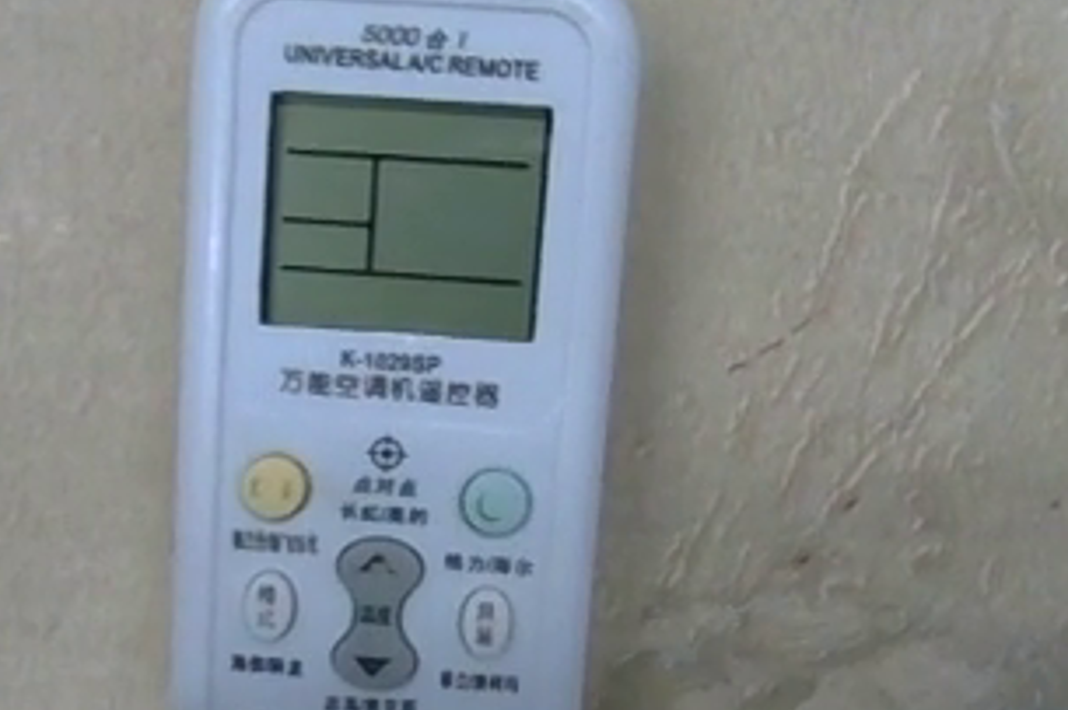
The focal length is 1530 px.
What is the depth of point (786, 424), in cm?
19.1
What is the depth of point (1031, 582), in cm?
19.3
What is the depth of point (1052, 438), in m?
0.189
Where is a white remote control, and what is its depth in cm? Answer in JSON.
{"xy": [414, 82], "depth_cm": 16.5}
